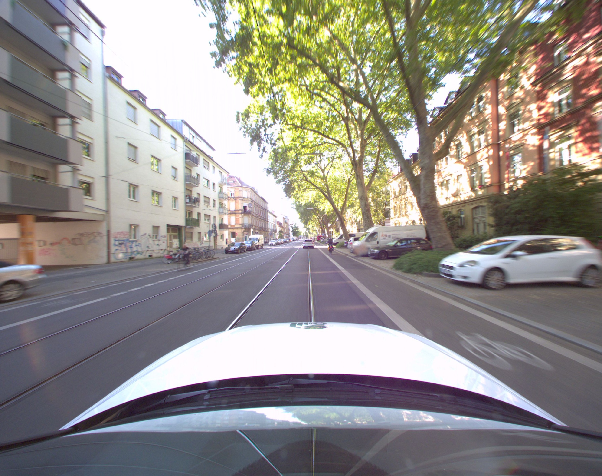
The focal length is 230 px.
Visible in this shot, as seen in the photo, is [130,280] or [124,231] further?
[124,231]

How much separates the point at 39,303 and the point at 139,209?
1576cm

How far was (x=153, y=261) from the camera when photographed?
19176mm

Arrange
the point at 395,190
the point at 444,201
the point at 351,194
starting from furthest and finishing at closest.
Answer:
the point at 351,194, the point at 395,190, the point at 444,201

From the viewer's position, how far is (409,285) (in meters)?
7.42

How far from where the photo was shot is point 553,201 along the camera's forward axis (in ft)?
39.5

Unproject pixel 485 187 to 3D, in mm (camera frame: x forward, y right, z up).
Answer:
(20530, 16432, 4393)

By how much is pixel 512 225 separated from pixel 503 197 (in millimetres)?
2151

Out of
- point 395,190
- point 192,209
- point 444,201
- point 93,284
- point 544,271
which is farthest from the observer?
point 395,190

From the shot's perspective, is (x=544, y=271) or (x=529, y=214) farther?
(x=529, y=214)

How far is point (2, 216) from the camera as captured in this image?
12.4 meters

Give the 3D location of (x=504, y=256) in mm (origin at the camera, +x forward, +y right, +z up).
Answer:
(6419, 5671, -546)

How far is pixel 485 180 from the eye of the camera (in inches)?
819

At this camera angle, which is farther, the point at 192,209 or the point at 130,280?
the point at 192,209

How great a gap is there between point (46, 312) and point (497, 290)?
11.7m

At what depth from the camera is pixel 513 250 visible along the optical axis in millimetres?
6442

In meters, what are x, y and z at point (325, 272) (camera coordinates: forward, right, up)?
(9.94, 0.87, -1.56)

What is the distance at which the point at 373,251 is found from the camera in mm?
15970

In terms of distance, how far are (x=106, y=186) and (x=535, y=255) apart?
79.8 ft

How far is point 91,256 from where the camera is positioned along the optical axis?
16.8 metres

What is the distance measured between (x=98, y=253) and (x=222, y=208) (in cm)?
2270

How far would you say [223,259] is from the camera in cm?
2123

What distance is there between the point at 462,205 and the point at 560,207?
40.1 ft
